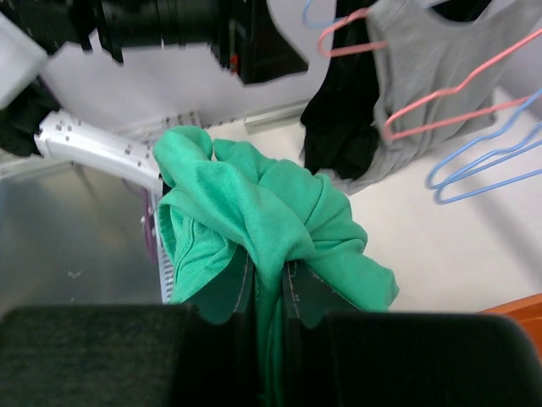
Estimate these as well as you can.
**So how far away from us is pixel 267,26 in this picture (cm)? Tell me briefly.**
The distance between the lens and pixel 267,26 is 32.2 cm.

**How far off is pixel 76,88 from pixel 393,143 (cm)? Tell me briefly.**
The Euclidean distance from pixel 393,143 to pixel 76,88 measures 64.8 cm.

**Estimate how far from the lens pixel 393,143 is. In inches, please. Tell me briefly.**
The distance between the lens and pixel 393,143 is 23.8 in.

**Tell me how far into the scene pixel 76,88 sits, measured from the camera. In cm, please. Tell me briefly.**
Relative to the camera, pixel 76,88 sits at a depth of 68.2 cm.

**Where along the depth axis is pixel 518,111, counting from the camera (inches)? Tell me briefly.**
The camera sees pixel 518,111 at a depth of 28.1 in.

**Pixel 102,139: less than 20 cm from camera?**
nope

